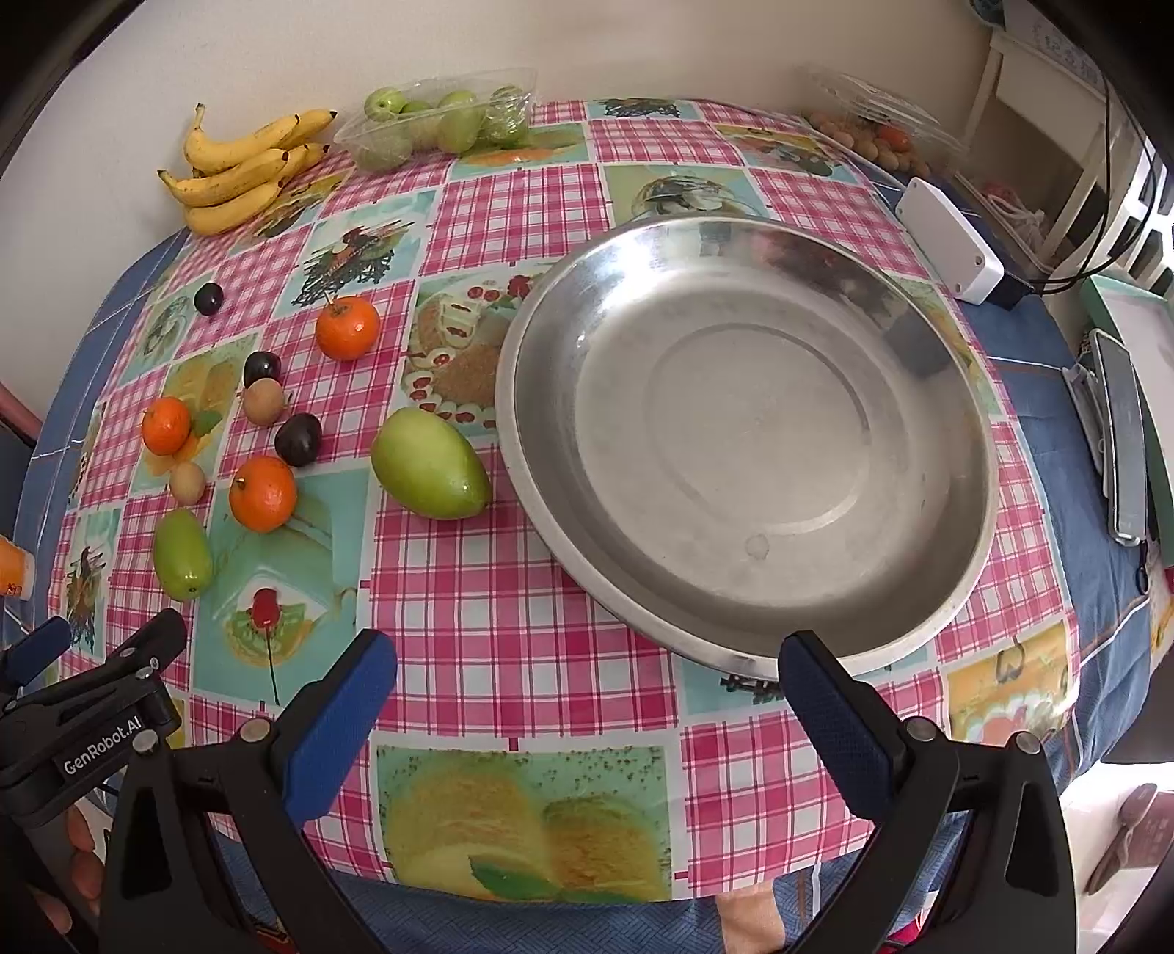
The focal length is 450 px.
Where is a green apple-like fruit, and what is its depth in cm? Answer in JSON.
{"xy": [422, 459], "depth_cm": 15.7}
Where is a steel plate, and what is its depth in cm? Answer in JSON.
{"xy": [743, 439], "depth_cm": 19.2}
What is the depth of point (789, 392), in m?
0.199
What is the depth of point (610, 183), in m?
0.270
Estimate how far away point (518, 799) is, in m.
0.141
